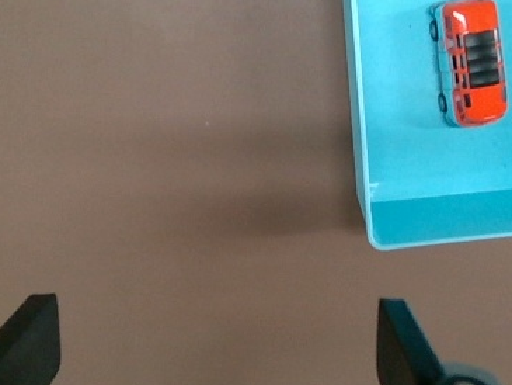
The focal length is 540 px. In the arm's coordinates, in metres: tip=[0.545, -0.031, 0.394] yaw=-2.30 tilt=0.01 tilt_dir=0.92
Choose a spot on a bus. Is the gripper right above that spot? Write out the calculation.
Bus: at (472, 63)
Spot straight below the gripper: (248, 129)
Error right in the image ≈ 0.205 m
Error up in the image ≈ 0.064 m
Image right, in the arm's axes = (cos(yaw), sin(yaw)) = (cos(-2.30), sin(-2.30)) = (-0.666, -0.746)
Image up, in the arm's axes = (-sin(yaw), cos(yaw)) = (0.746, -0.666)
Move = error right × image right + error up × image up = 0.205 × (-0.666, -0.746) + 0.064 × (0.746, -0.666) = (-0.089, -0.196) m
Target = tip + move = (0.545, -0.031) + (-0.089, -0.196) = (0.456, -0.227) m
Length of the move = √((-0.089)² + (-0.196)²) = 0.215 m
Lined up (within 0.02 m)? 0.215 ≥ 0.02, so no
